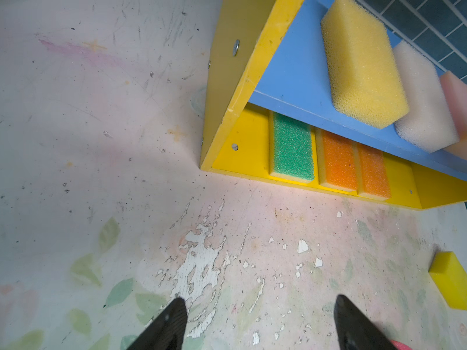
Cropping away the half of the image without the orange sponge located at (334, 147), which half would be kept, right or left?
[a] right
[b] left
a
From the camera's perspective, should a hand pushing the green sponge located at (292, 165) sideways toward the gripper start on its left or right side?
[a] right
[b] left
a
